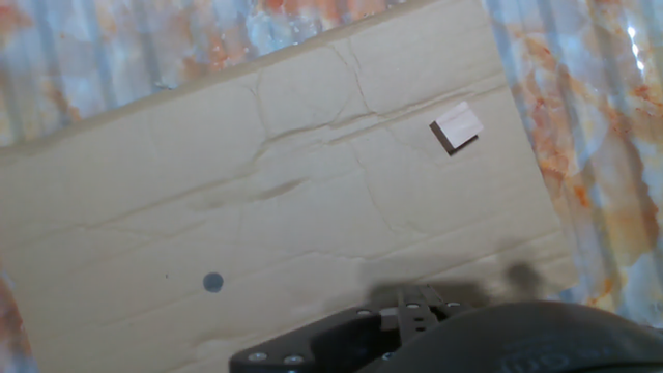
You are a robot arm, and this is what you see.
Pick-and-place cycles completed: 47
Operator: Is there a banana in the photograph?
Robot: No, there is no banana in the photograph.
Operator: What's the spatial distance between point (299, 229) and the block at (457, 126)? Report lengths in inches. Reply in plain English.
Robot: The estimated distance from the block at (457, 126) to point (299, 229) is 6 inches.
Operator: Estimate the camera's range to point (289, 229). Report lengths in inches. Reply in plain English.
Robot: The range from the camera to point (289, 229) is 17 inches.
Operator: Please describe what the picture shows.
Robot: The picture shows a creased piece of cardboard lying on a glossy orange and blue-grey marbled surface, with a small pale-topped block and a dark round mark or disc on it, and a black gripper at the lower edge.
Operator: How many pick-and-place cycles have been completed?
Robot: A total of 47 pick-and-place cycles have been completed.
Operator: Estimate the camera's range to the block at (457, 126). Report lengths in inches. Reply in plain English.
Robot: The distance from the camera to the block at (457, 126) comes out to 15 inches.
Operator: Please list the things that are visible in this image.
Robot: The image shows a sheet of creased cardboard, a small block with a pale top, a dark round spot or disc, a marbled surface and part of a black gripper.
